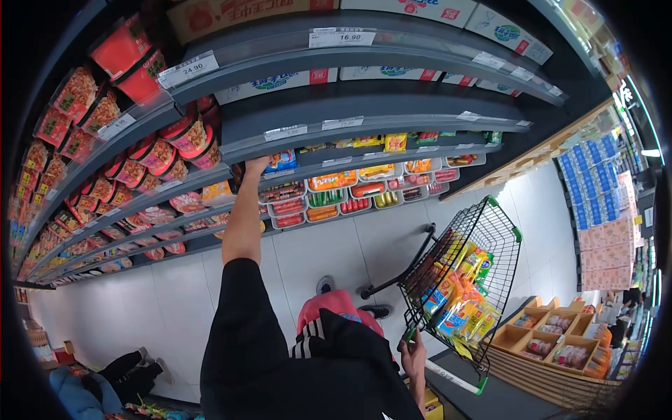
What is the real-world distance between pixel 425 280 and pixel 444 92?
2.502ft

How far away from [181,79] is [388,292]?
5.026 feet

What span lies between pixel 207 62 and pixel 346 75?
0.408 meters

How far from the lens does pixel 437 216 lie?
5.243 ft

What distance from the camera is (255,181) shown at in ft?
1.634

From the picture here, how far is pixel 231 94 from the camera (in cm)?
45.4

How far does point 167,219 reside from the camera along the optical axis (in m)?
0.693

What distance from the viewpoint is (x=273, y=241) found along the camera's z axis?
1459mm

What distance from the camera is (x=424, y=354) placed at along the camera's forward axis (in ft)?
1.639

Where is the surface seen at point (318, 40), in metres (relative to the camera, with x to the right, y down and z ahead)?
(-0.030, -0.259, 0.233)

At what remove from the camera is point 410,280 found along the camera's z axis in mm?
1058

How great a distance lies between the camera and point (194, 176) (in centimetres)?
50.8

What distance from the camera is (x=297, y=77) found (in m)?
0.472

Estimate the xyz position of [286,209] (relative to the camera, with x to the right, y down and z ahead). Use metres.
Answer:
(-0.280, -0.054, 1.127)

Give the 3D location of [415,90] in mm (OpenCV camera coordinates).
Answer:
(254, -430, 594)
